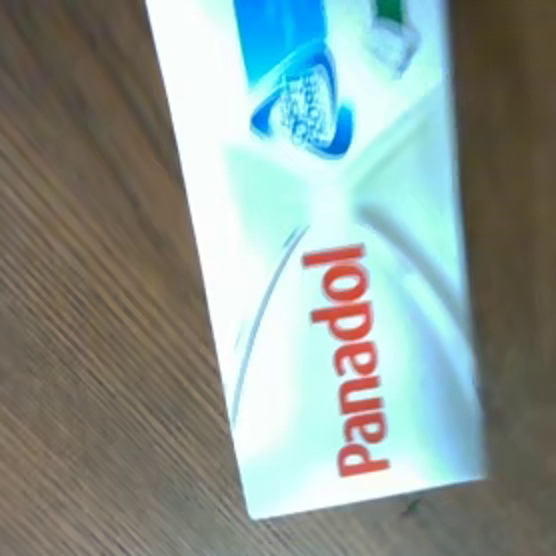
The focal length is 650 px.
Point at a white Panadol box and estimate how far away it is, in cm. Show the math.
Pixel: (307, 79)
Endpoints: (200, 260), (458, 215)
Size in the image = √((458 − 200)² + (260 − 215)²) = 262 px
Actual size ≈ 4.8 cm
Distance from the camera = focal length × actual size / size in the image = 650 × 4.8 / 262 = 11.9 cm
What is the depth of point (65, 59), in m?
0.129
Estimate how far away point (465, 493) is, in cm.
16.9
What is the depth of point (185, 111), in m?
0.109
